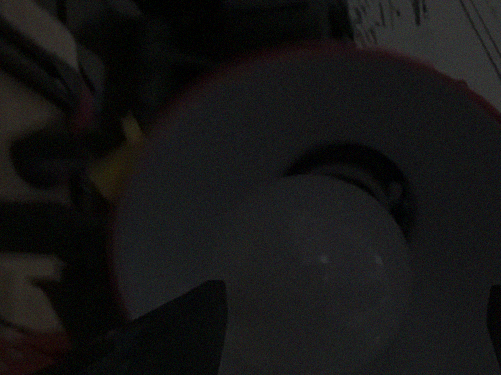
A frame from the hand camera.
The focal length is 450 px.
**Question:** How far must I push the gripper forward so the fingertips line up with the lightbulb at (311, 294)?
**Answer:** Approximately 0.4 in

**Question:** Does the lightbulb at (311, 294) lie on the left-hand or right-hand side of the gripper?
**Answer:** Left

